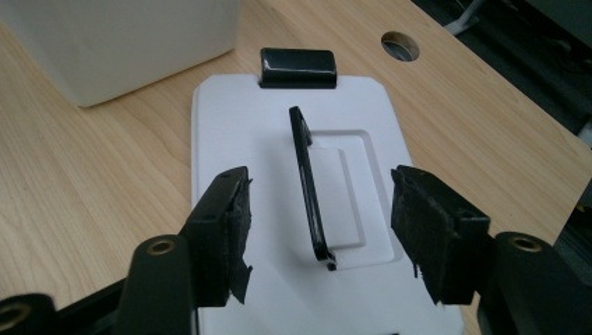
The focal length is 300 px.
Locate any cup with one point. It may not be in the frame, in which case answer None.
None
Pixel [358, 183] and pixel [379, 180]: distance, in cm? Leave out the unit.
1.8
